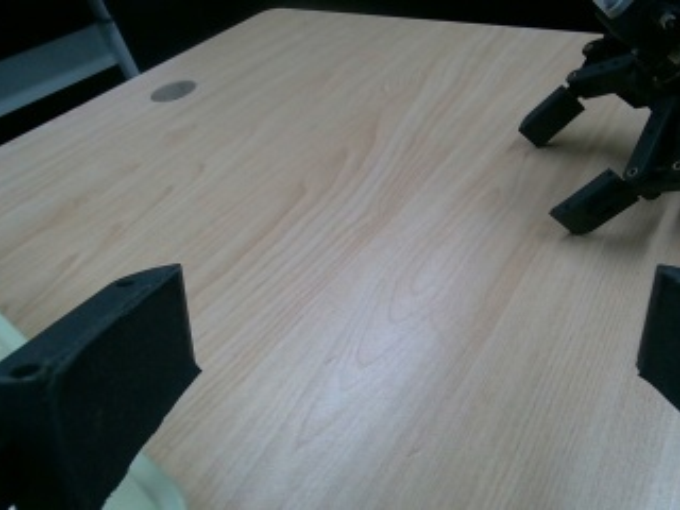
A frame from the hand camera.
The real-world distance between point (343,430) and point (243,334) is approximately 3.1in.
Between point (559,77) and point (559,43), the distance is 3.1in.
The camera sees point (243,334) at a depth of 9.7in.
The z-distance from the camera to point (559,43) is 17.5in.
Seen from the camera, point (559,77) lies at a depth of 15.5in.
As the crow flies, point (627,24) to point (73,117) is 19.9in.
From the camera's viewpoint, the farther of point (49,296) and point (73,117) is point (73,117).
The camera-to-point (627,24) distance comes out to 8.1in.
